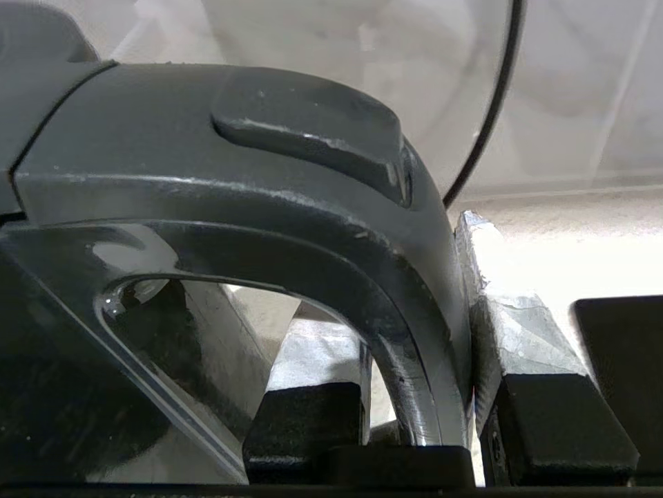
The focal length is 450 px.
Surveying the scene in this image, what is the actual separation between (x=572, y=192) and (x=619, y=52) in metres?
0.103

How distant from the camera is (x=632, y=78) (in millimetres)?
253

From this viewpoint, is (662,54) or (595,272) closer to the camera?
(662,54)

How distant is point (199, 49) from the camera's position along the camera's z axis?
0.875 feet

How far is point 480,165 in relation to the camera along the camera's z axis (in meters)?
0.307

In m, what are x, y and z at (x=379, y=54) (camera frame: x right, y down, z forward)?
(0.028, -0.112, 0.258)

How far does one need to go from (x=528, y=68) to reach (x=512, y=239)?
0.132m

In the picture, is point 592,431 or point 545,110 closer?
point 592,431

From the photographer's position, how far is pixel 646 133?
0.909 ft

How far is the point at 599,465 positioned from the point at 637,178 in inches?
12.27

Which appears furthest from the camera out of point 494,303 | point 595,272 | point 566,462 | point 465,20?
point 595,272

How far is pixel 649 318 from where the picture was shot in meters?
0.288

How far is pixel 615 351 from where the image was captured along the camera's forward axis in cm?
27.8

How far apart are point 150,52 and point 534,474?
28.7cm

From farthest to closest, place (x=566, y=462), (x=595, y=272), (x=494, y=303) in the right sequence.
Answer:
(x=595, y=272), (x=494, y=303), (x=566, y=462)

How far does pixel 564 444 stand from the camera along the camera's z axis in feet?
0.212

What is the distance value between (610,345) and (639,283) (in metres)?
0.062

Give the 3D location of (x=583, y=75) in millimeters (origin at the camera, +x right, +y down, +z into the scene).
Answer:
(150, -103, 255)

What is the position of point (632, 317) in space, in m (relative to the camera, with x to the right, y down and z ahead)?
(0.208, 0.047, 0.291)

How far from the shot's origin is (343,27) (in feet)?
0.819

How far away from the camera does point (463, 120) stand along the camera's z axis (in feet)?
0.929

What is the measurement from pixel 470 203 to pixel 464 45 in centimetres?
12.3

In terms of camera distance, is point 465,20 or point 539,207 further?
point 539,207
